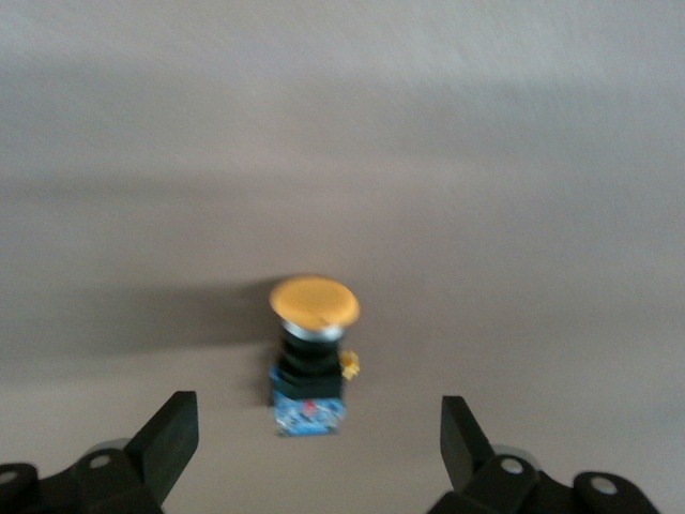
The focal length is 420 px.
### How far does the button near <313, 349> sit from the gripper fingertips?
3.4 cm

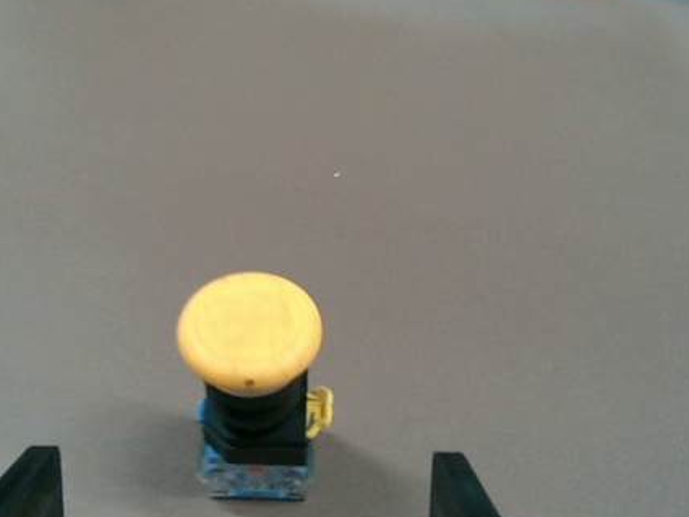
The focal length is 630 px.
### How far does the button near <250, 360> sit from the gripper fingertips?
3.4 cm

